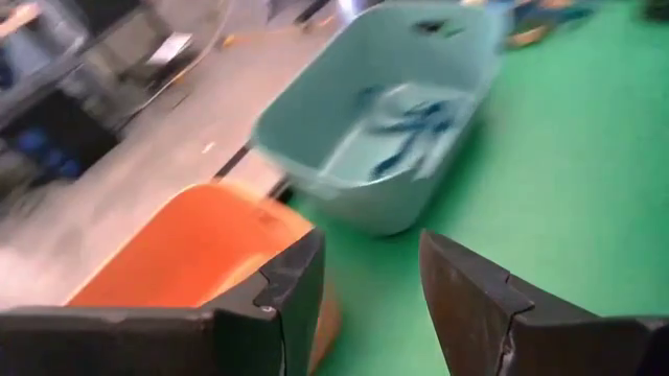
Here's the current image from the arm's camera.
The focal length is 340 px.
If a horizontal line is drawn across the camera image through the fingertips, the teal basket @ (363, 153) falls above it.
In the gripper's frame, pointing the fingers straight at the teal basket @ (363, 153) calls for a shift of 2.3 cm right and 5.0 cm down.
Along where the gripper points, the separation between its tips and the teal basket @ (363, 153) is 34.4 cm.
